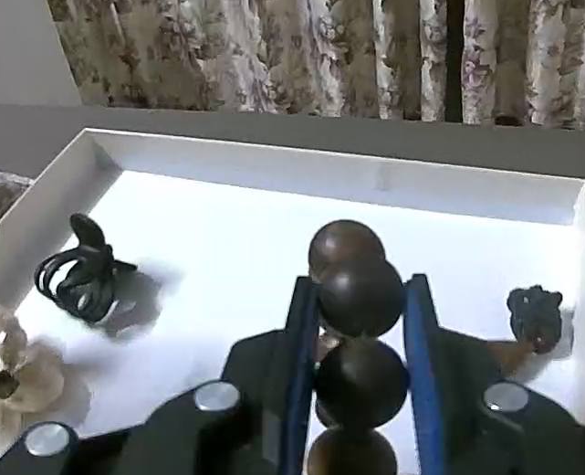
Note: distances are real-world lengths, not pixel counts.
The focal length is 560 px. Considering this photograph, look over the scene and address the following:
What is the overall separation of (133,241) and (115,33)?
4.867ft

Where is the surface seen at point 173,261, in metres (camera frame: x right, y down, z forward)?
(-0.069, 0.015, 0.325)

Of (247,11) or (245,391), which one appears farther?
(247,11)

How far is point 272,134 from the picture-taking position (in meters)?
0.402

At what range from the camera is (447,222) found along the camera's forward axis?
0.311 metres

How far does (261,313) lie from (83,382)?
0.101 metres

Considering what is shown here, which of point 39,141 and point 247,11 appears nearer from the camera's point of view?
point 39,141

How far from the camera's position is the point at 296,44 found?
1515 millimetres

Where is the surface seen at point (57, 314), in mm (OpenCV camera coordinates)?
(-137, 48, 307)

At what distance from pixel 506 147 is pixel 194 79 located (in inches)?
59.40

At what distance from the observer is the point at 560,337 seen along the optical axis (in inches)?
9.25

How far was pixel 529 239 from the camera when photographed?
291mm

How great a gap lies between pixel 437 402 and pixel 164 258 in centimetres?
26.3

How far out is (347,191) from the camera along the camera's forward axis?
331mm

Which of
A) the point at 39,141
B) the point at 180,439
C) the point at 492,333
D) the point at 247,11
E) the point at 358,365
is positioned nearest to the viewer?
the point at 180,439

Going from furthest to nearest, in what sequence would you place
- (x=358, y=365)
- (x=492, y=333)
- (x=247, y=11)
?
(x=247, y=11) → (x=492, y=333) → (x=358, y=365)

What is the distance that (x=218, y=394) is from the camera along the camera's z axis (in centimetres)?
8.5

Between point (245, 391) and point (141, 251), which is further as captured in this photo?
point (141, 251)

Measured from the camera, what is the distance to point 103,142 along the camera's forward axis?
383 millimetres

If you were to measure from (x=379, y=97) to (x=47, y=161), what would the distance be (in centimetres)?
122.9

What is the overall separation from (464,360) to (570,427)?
24 millimetres

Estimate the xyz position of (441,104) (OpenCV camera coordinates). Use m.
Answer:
(0.405, -0.359, 1.471)

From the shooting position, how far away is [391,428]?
0.769 ft
